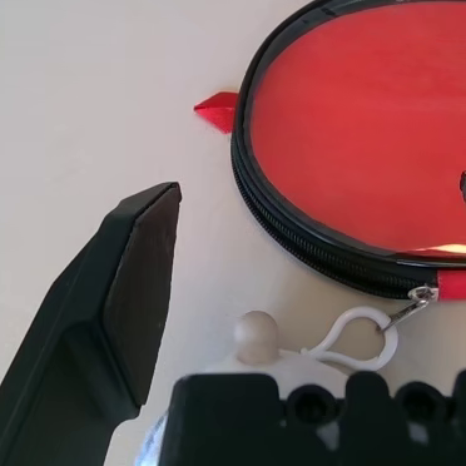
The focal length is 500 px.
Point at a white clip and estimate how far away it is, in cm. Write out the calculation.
Position in the image: (383, 320)
Opposite edges: (344, 365), (359, 307)
Apparent size = sqrt((359 - 344)^2 + (365 - 307)^2) = 60 px
Actual size: about 2.3 cm
Distance from the camera = focal length * actual size / apparent size = 500 * 2.3 / 60 = 19.2 cm
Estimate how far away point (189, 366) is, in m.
0.202
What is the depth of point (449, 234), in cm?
20.7
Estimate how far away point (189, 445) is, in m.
0.058
